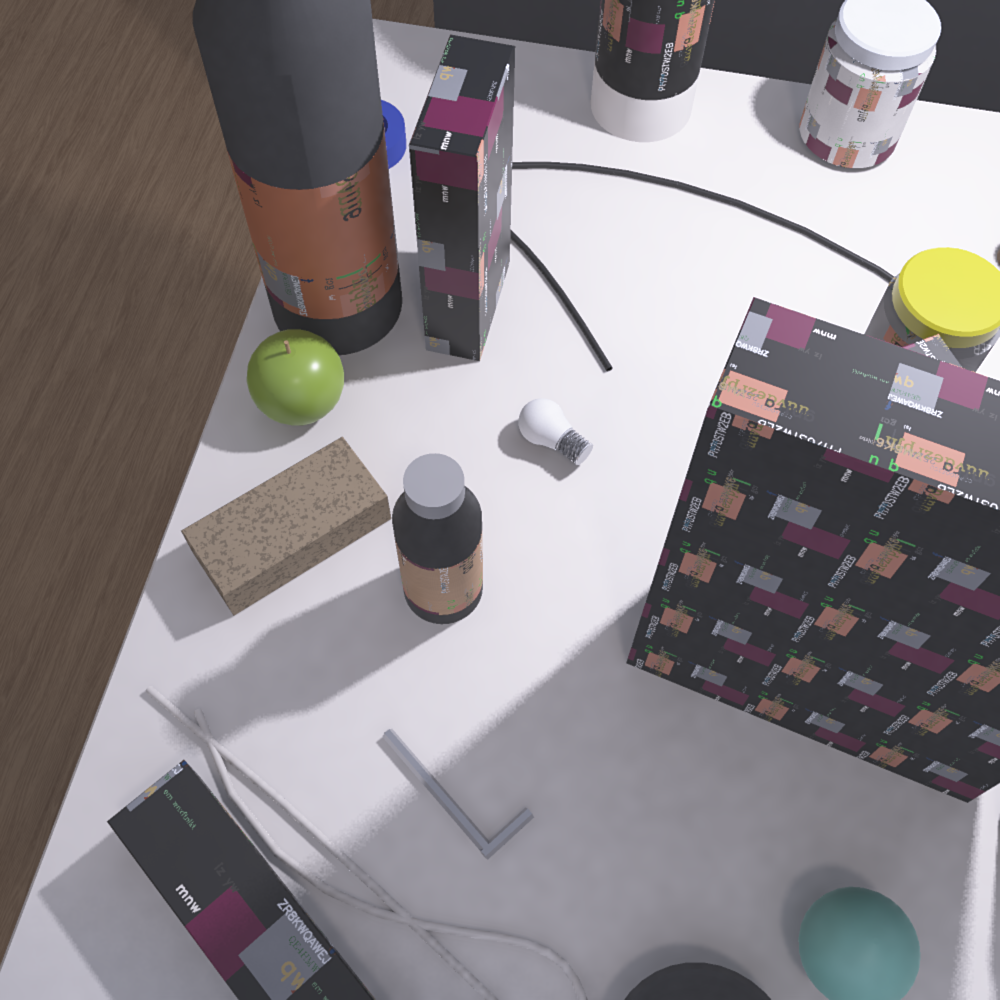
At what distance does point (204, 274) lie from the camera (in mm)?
1714

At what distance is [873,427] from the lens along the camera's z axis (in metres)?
0.405

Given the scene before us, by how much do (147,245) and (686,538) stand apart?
56.86 inches

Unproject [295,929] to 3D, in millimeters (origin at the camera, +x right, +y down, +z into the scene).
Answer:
(-98, 207, 549)

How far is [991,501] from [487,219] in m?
0.356

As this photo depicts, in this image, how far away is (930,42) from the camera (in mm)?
740

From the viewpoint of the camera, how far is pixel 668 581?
541mm

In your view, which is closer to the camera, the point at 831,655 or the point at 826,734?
the point at 831,655

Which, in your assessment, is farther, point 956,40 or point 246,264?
point 246,264

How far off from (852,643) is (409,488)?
0.219 m

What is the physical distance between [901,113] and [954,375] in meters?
0.442

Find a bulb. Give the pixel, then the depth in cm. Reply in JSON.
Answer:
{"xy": [552, 430], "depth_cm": 69.7}

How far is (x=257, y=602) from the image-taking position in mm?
668

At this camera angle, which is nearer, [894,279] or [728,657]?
[728,657]

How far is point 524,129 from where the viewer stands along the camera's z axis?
84.4 centimetres

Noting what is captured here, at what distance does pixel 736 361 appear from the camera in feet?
1.371

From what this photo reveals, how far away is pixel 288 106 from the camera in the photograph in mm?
561

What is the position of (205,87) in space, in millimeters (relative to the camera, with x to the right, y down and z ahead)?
(-489, -685, 1894)
